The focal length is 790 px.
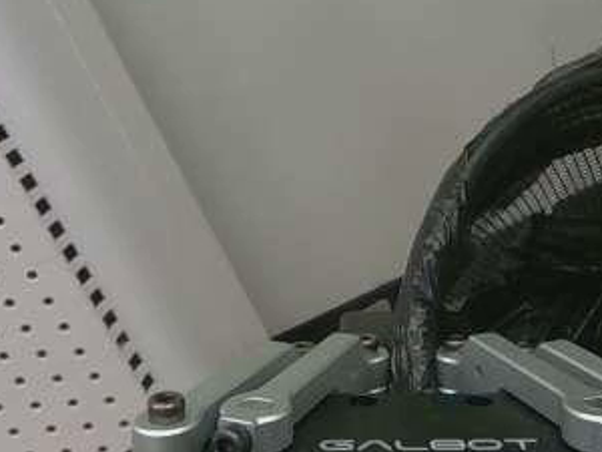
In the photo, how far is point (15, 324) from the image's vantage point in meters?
0.425

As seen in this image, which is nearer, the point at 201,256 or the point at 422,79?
the point at 201,256

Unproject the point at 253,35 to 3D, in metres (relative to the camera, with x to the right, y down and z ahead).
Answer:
(-0.053, -0.217, 0.893)

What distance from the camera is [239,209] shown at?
3.164 feet

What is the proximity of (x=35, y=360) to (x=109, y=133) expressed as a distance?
13.8 cm

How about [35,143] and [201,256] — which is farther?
[201,256]

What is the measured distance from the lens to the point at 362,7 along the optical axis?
2.913ft

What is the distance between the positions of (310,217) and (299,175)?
0.181 ft

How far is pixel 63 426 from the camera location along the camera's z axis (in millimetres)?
446

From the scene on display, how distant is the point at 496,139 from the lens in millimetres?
237

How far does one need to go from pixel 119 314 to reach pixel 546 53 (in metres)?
0.663

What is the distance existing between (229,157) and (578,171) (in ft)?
2.312

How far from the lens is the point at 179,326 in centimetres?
47.3

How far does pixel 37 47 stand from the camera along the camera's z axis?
1.399 feet

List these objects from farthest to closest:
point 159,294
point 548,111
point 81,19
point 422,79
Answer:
point 422,79, point 81,19, point 159,294, point 548,111

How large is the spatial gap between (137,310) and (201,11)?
519 millimetres

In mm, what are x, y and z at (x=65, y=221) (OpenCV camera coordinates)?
(-121, -3, 422)

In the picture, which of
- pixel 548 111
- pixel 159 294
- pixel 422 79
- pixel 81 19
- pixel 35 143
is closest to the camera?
pixel 548 111

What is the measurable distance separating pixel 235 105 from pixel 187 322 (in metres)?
0.477

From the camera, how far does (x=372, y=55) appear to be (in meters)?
0.908

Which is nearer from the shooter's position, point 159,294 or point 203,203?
point 159,294

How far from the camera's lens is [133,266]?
0.450 meters

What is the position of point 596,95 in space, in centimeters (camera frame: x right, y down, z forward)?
(9.6, -4.2, 24.6)
